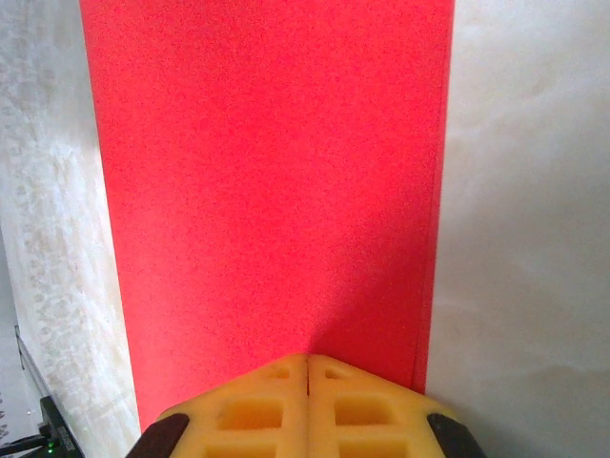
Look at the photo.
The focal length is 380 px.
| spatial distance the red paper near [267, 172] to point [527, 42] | 5.9 cm |
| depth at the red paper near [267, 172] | 9.3 cm |
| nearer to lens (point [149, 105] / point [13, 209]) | point [149, 105] |
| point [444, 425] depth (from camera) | 6.1 cm |
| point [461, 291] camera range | 6.5 cm |
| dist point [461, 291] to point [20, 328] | 67.7 cm |
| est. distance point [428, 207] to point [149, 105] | 11.4 cm |
